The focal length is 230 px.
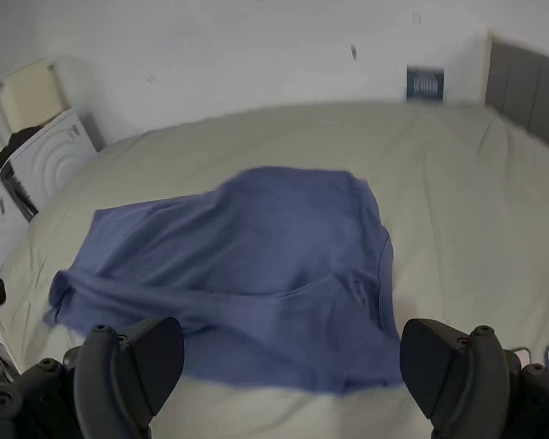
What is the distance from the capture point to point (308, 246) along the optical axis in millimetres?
310

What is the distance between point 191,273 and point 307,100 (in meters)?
0.873

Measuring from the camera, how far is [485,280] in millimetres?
213

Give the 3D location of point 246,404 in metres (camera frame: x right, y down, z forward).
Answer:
(-0.034, 0.201, 0.197)

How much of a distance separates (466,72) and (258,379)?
120.8 cm

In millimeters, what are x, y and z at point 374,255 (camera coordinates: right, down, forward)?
(130, 47, 280)

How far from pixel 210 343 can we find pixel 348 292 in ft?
0.588

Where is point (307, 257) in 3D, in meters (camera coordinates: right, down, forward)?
(0.043, 0.050, 0.300)

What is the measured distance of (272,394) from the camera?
0.202 m

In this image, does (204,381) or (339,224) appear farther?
(339,224)

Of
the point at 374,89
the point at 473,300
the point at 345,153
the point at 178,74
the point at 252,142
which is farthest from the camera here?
the point at 178,74

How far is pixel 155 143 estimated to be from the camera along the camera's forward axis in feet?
2.783

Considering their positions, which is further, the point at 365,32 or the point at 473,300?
the point at 365,32

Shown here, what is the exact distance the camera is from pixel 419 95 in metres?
0.752

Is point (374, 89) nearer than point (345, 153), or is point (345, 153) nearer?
point (345, 153)

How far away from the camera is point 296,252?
310 mm

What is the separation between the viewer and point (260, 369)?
0.728 feet

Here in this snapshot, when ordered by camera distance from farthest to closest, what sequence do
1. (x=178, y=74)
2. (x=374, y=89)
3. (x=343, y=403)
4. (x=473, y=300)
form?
(x=178, y=74) → (x=374, y=89) → (x=473, y=300) → (x=343, y=403)

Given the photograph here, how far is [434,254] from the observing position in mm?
263

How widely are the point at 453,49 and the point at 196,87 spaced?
1.159m

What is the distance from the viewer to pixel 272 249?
1.069ft

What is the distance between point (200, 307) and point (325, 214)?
21.8 cm

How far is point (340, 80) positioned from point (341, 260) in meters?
0.839
